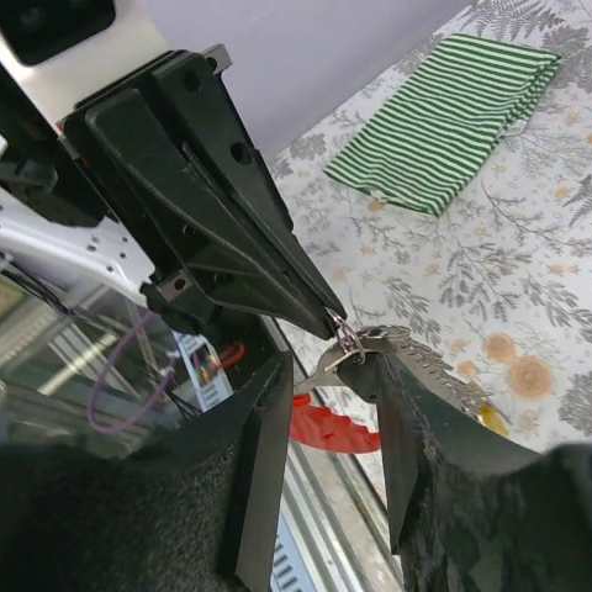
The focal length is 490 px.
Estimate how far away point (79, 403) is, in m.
0.677
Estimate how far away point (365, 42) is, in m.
0.763
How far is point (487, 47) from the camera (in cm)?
64.7
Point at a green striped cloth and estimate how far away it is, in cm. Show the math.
Location: (429, 138)
Endpoints: (377, 197), (516, 44)
Size in pixels = sqrt((516 - 377)**2 + (197 - 44)**2) = 207 px
Physical size ~ 27.2 cm
Distance = focal length * physical size / size in pixels = 490 * 27.2 / 207 = 64.4 cm
